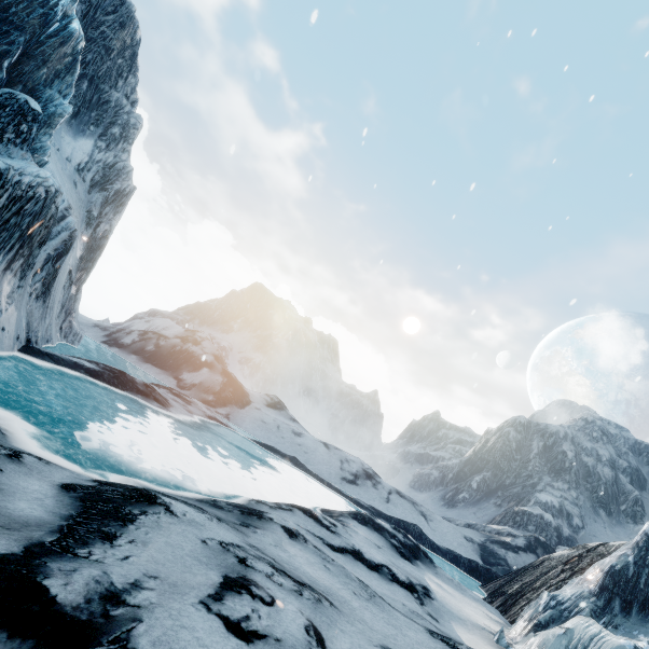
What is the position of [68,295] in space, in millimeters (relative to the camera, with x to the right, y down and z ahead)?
(-15499, -1726, 21291)

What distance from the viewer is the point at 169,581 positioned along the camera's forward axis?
12.6 feet

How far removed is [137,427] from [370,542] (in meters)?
10.2

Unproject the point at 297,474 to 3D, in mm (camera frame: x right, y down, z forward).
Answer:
(-1932, 10735, 24624)

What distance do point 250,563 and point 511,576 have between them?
21244mm

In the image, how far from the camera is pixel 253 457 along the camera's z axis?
68.0ft

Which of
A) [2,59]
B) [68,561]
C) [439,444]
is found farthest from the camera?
[439,444]

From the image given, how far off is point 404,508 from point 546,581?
1816cm

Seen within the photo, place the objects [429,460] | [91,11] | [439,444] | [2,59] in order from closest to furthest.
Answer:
[2,59]
[91,11]
[429,460]
[439,444]

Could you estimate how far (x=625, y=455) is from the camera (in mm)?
54080

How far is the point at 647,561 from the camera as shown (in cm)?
1182

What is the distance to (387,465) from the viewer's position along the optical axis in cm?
6176

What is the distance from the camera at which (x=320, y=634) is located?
13.7ft

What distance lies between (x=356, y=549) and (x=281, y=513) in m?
2.83

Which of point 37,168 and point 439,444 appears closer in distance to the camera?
point 37,168

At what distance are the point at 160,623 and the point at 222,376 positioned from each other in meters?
34.6

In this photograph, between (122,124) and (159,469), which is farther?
(122,124)

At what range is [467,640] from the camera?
30.9 ft

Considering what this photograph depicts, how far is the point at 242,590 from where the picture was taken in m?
4.19

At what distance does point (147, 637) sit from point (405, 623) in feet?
18.2

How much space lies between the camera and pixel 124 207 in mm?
26305

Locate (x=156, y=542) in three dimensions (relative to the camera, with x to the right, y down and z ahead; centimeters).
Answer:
(-220, 287, 458)

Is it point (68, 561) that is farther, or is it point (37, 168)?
point (37, 168)
